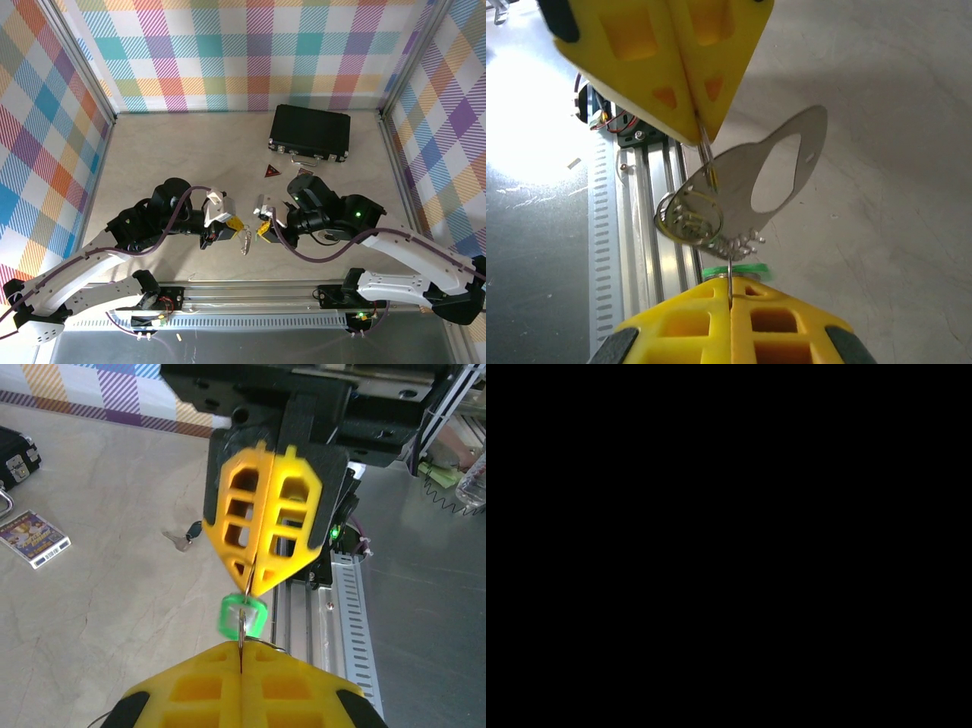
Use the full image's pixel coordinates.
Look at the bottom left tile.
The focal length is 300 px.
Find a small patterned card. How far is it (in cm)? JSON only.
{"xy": [34, 538], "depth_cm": 42.0}
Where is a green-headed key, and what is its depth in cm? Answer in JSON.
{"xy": [242, 617], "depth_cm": 10.5}
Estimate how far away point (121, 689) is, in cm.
32.9
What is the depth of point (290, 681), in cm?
7.2
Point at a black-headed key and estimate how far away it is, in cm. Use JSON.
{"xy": [192, 532], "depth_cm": 47.7}
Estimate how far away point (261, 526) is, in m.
0.117
